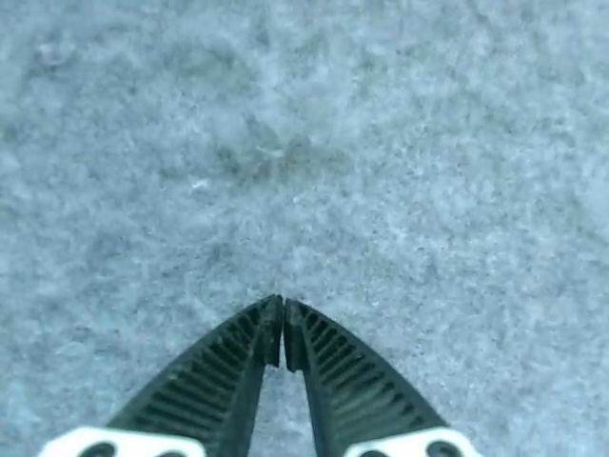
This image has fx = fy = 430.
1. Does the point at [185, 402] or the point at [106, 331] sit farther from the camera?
point at [106, 331]
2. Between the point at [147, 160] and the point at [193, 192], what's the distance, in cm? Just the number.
1.9
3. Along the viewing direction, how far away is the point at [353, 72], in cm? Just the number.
14.8
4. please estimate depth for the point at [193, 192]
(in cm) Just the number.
14.0
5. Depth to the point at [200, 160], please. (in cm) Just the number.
14.2
